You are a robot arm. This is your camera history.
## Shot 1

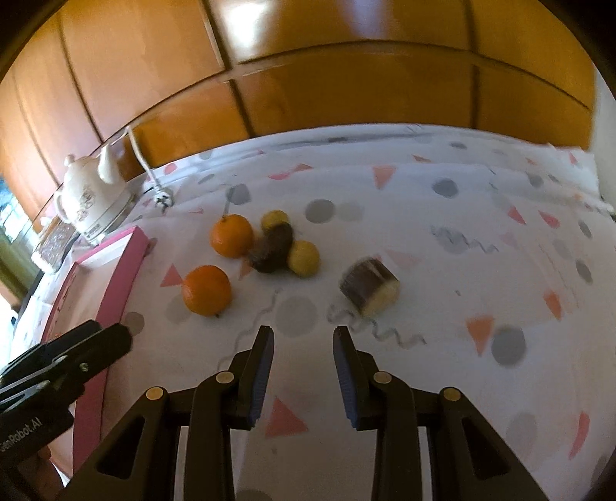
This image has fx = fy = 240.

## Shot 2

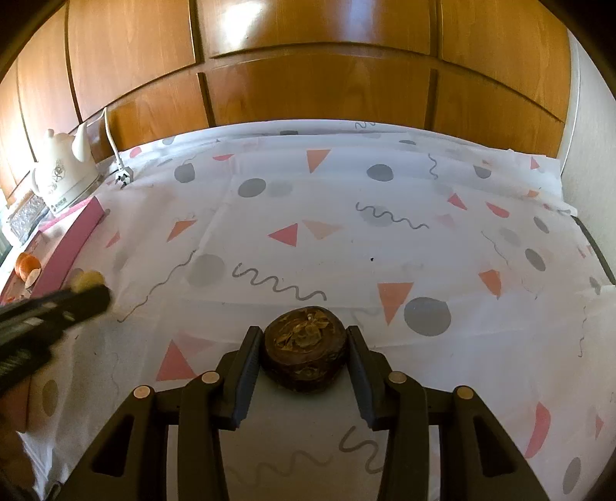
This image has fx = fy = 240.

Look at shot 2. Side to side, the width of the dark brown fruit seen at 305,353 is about 3.8 centimeters.
